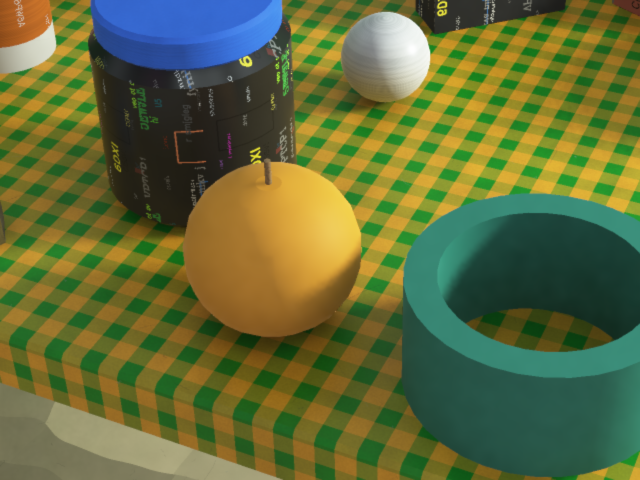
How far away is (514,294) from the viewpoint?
52.9 centimetres

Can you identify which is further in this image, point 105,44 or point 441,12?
point 441,12

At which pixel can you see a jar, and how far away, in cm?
(189,96), 53.1 cm

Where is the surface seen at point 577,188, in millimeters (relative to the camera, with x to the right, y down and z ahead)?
(114, -23, 596)

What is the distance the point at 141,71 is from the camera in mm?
533

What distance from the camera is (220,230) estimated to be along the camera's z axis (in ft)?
1.607

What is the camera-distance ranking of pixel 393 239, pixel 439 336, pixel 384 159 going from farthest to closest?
pixel 384 159
pixel 393 239
pixel 439 336

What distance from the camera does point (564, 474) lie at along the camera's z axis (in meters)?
0.465

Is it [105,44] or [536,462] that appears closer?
[536,462]

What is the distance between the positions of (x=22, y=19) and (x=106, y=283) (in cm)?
18.4

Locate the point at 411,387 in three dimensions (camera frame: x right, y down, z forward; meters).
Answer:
(0.033, 0.053, 0.486)

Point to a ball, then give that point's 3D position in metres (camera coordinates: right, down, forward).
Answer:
[385, 57], at (0.030, -0.085, 0.625)

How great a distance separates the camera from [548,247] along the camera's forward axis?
0.514m

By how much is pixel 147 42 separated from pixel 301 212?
96 mm

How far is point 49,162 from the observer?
62.2 cm

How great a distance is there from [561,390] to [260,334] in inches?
4.82

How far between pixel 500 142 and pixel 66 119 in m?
0.208

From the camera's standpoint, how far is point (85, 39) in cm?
70.9

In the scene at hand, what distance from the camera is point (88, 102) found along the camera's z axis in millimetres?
661
